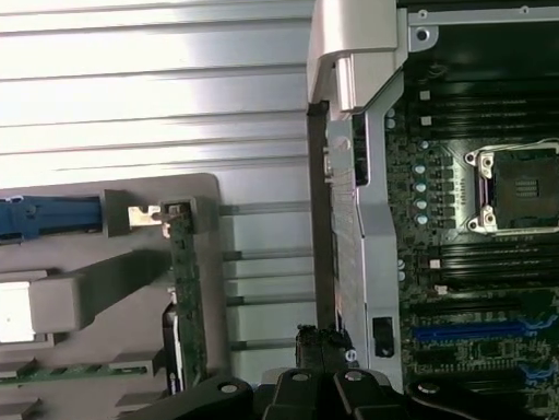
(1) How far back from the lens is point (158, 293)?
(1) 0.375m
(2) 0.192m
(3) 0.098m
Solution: (1)
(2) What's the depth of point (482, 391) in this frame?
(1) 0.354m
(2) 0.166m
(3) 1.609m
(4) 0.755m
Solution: (1)
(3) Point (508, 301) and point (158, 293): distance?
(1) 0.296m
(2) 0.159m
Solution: (1)
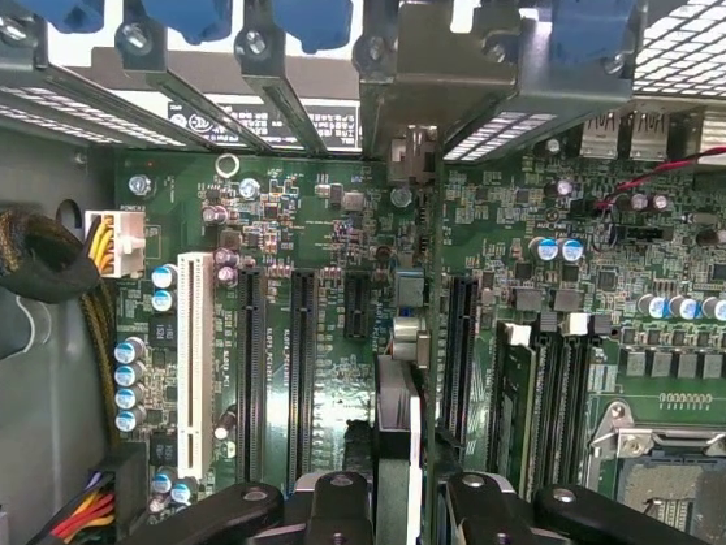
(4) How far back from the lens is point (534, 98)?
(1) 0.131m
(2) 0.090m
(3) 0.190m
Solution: (2)
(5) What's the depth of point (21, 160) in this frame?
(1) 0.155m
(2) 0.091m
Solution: (1)
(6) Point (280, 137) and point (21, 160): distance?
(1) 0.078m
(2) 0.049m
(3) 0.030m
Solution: (1)
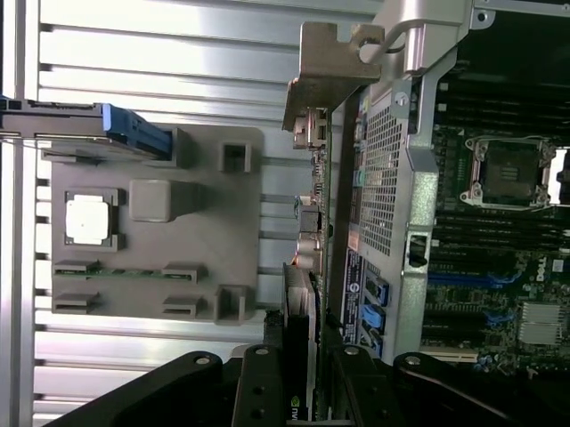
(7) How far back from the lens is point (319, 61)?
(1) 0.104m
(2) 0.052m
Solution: (1)
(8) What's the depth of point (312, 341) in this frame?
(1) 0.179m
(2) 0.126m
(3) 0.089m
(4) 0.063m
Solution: (2)
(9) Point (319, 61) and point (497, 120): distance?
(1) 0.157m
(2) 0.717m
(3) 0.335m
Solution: (3)
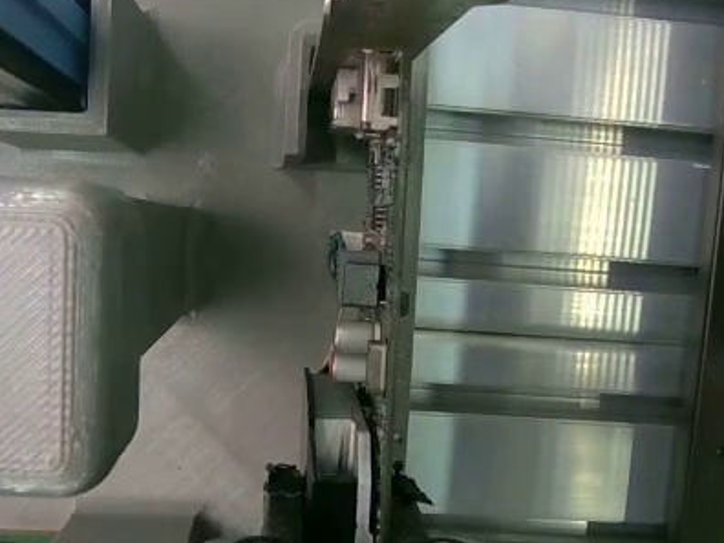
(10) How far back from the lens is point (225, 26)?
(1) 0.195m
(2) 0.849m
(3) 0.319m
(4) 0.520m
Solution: (1)
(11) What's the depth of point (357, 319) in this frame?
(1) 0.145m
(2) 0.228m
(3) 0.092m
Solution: (1)
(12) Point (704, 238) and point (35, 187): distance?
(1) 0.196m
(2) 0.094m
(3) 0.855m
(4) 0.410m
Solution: (1)
